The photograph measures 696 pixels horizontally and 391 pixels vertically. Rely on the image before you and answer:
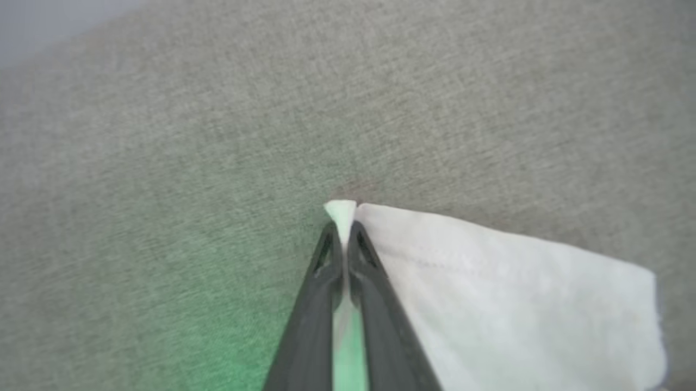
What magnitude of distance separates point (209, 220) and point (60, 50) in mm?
103

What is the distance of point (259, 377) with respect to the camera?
96 mm

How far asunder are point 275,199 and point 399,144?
2.00 inches

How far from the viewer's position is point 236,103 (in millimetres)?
105

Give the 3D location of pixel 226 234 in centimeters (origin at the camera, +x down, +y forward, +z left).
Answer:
(1.8, 9.7, 4.4)

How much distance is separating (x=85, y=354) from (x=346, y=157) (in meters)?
0.129

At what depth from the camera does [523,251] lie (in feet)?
0.304

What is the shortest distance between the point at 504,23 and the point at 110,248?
0.579 feet

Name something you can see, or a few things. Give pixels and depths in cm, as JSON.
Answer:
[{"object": "white sleeve", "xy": [517, 293], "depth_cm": 9.3}]

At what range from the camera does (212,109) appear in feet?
0.344

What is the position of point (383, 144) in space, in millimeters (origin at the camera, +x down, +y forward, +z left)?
(-16, 101, -14)

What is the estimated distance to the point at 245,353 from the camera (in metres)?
0.095

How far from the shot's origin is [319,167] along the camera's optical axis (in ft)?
0.332

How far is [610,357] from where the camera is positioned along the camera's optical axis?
8.9cm

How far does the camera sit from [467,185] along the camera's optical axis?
9.7 cm
